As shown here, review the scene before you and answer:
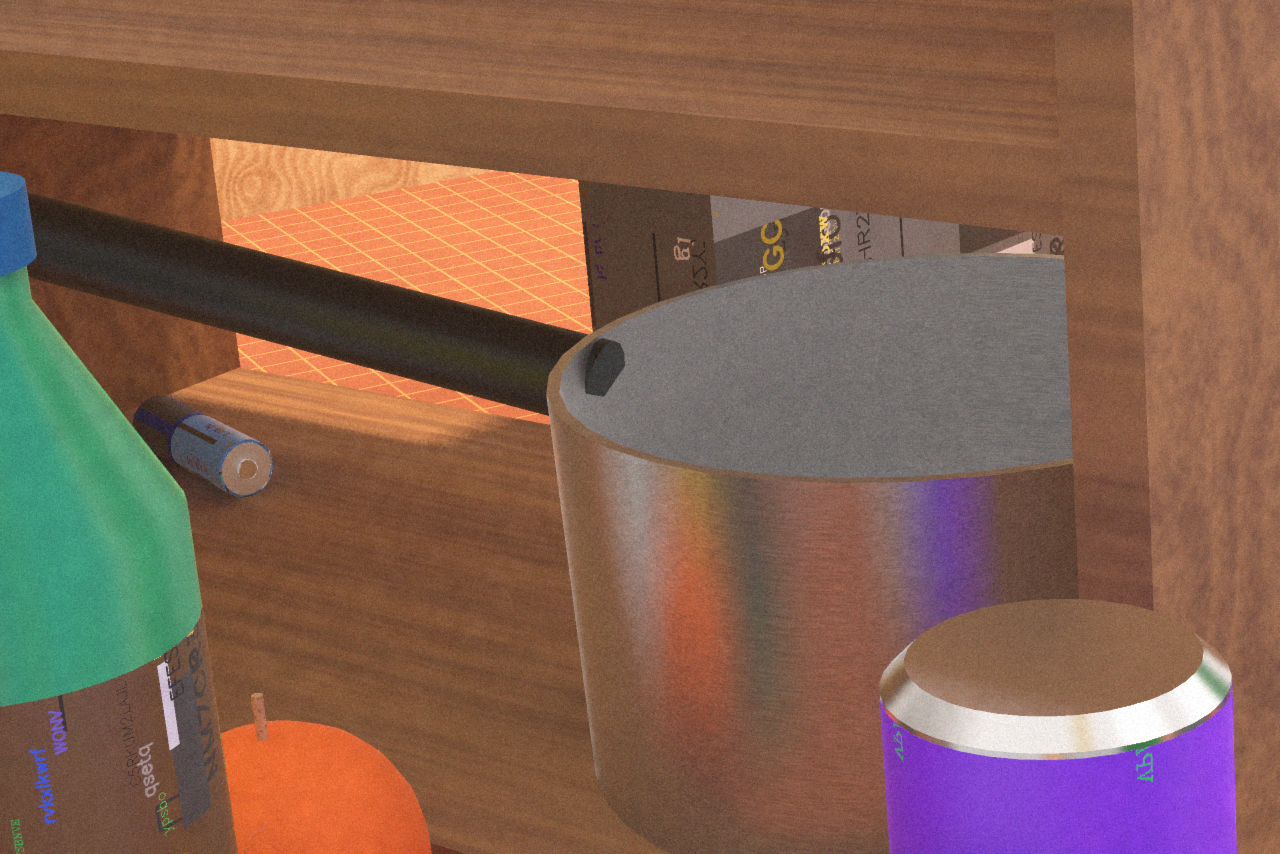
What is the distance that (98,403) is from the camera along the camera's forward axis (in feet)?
1.713

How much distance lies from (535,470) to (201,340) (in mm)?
173

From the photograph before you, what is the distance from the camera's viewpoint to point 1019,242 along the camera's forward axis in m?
1.027

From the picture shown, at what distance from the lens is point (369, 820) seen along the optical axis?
62.3 cm

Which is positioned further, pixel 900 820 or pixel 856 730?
pixel 856 730

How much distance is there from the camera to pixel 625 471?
2.086 ft

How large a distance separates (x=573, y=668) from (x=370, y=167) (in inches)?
24.10

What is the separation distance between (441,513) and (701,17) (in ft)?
0.886

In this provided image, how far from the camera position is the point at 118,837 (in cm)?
52.0

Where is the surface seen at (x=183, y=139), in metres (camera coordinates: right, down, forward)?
(-0.155, -0.098, 1.020)

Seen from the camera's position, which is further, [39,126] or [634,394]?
[39,126]

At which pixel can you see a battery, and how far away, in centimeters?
(204, 446), 92.3 centimeters

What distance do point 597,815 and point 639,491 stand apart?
93mm

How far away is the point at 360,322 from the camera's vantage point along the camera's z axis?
28.89 inches

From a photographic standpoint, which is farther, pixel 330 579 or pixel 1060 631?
pixel 330 579

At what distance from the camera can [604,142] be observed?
583 millimetres

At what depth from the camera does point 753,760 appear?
637 millimetres

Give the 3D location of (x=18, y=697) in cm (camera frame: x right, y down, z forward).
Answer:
(-10.5, 4.6, 50.6)
